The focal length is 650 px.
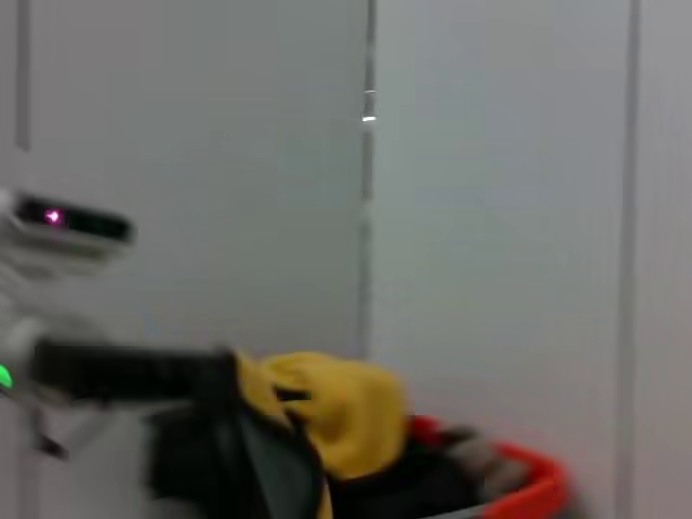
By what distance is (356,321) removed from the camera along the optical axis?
0.85m

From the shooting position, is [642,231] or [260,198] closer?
[642,231]

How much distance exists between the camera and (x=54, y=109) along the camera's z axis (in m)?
0.67

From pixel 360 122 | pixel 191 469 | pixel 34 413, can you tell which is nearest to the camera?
pixel 191 469

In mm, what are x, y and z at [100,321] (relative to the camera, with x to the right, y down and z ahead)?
(-270, 65, 704)

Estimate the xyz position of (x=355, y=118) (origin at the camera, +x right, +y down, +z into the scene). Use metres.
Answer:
(0.002, -0.183, 0.837)

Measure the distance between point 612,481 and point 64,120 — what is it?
0.62m

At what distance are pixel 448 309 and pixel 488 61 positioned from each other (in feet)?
0.87

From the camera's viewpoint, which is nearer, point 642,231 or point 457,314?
point 642,231

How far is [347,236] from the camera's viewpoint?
83.9cm

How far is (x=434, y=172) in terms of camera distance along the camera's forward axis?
0.74 m

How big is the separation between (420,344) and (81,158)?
42.2 centimetres

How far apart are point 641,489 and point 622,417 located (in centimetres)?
5.8

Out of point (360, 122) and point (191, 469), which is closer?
point (191, 469)

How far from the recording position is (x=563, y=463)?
601mm

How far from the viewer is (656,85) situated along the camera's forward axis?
0.53 metres

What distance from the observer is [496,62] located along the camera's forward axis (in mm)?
662

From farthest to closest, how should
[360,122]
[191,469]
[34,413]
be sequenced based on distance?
1. [360,122]
2. [34,413]
3. [191,469]

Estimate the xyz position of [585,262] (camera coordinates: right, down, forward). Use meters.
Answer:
(0.205, 0.001, 0.582)

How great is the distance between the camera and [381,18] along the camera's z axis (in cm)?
81.1

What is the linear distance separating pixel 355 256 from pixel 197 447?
1.203 ft

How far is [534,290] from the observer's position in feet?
2.07

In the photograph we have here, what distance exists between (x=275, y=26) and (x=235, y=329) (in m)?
0.36
